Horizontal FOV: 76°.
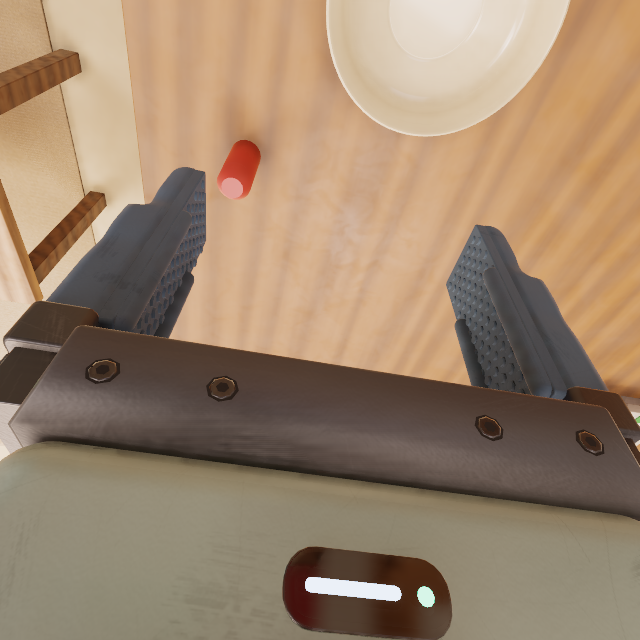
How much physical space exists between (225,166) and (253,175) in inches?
1.16

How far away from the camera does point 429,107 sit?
376 mm

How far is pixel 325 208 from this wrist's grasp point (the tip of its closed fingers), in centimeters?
33.8

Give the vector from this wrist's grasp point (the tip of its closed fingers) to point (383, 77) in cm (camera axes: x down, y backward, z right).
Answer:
(-18.6, -21.6, 5.1)

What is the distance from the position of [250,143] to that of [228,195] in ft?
0.25

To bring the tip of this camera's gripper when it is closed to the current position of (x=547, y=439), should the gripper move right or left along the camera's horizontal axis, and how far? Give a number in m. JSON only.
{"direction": "right", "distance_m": 0.031}

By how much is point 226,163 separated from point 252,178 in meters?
0.03

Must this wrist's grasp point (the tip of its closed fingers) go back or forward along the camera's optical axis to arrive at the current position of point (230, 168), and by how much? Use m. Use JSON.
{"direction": "forward", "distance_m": 0.222}

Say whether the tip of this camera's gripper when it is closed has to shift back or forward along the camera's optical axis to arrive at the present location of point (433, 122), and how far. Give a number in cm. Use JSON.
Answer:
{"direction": "forward", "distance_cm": 21.9}

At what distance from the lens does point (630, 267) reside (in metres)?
0.52

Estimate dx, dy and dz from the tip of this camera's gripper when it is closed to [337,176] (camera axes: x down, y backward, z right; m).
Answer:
(-0.126, -0.297, 0.013)

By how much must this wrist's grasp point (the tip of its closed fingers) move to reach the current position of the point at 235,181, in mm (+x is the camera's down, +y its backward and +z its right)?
(-95, -223, -84)

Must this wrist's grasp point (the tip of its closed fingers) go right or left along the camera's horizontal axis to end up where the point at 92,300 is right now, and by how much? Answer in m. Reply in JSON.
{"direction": "left", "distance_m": 0.053}

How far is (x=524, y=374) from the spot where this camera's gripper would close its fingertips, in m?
0.08

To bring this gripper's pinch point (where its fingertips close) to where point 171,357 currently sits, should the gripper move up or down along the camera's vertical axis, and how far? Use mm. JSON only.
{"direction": "down", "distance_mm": 38}

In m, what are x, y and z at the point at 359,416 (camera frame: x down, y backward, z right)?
(0.015, -0.063, 0.006)

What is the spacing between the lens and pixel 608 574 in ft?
0.17

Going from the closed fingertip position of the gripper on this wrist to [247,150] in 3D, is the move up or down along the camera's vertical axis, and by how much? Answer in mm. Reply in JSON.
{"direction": "up", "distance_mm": 137}

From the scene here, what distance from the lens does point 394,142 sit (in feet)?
1.38

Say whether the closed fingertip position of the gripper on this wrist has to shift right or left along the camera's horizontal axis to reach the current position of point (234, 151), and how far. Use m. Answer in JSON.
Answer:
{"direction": "left", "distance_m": 0.091}
